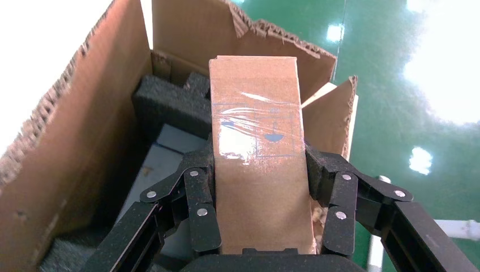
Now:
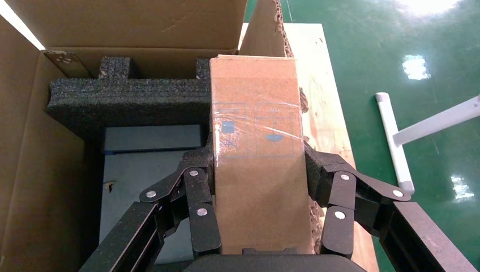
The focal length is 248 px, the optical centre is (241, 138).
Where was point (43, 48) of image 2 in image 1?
[153, 48]
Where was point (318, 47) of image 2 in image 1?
hidden
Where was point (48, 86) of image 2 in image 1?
[141, 78]
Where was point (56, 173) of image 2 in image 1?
[114, 145]
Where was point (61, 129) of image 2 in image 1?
[132, 111]
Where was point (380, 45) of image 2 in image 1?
[400, 134]
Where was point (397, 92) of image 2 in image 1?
[398, 181]
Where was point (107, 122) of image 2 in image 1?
[169, 121]
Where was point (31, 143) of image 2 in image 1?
[114, 119]
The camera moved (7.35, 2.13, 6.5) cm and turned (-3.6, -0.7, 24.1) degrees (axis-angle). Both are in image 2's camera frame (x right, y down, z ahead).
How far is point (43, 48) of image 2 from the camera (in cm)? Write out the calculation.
Same point in image 1: (153, 48)
Lens distortion: small
Corrected for the turn = (153, 48) rotated by (3.6, 0.7, -24.1) degrees = (122, 75)
Disparity in x = 122 - 43 = 79 px
Pixels from centre = 122 - 241 = -119 px
Depth = (focal length * move right - pixels from centre * move ahead) / disparity = (248 * 7.35 - (-119) * 6.5) / 79 = (1822.8 - (-773.5)) / 79 = 2596.3 / 79 = 32.9 cm
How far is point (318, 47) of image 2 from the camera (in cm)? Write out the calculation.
Same point in image 1: hidden, so can't triangulate
Estimated depth ≈ 112.1 cm
